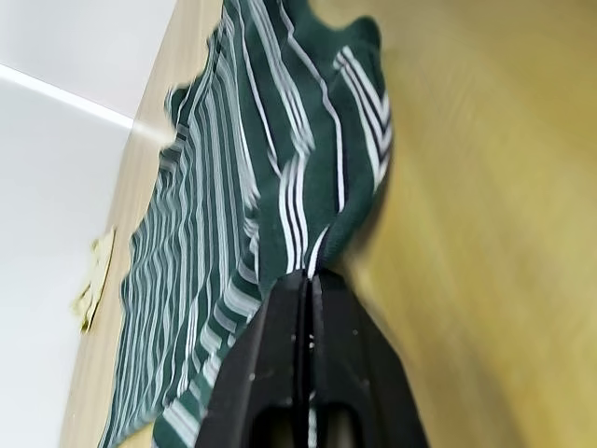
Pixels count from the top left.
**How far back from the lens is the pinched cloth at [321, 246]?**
10.4 centimetres

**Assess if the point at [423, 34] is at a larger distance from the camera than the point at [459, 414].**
yes

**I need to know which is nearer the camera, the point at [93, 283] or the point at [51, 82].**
the point at [93, 283]

